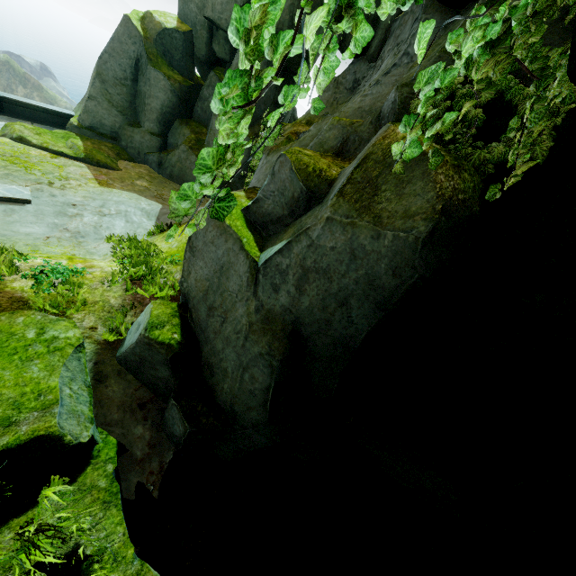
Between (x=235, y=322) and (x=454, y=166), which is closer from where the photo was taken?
(x=454, y=166)

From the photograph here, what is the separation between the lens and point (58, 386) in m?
3.58

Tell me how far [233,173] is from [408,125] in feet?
5.27

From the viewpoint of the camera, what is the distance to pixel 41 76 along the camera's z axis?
50.8m

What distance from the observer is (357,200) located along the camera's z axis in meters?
3.04

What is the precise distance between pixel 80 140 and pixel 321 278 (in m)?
14.5

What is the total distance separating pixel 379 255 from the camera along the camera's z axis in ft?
9.46

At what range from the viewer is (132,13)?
1285 cm

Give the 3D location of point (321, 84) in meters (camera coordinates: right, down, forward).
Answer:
(0.25, -1.51, 2.14)

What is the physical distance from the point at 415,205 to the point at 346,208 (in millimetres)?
659

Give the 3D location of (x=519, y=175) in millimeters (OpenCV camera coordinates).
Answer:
(2266, -1096, 2816)

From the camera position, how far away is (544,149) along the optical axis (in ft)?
10.0

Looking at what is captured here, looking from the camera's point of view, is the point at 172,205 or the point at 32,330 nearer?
the point at 172,205

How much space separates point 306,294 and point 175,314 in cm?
214

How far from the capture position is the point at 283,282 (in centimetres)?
355

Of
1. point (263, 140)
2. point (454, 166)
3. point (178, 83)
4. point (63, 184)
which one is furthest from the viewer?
point (178, 83)

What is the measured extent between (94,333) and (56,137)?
12.3 m

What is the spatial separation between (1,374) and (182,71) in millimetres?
16223

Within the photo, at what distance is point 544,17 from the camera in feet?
7.19

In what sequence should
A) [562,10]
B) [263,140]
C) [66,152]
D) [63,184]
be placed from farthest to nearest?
[66,152], [63,184], [562,10], [263,140]

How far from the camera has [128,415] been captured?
422cm

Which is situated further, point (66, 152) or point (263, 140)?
point (66, 152)

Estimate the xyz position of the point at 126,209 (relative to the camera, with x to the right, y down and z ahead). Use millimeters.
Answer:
(-5574, -2717, 9938)
